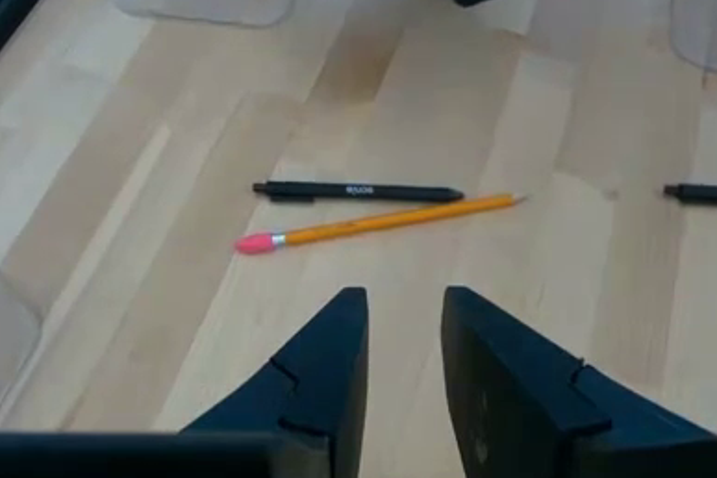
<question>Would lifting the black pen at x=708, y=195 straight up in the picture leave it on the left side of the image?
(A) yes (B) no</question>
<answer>B</answer>
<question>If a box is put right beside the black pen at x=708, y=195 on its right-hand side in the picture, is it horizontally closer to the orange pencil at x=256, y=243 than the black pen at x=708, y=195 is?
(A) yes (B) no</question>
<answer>B</answer>
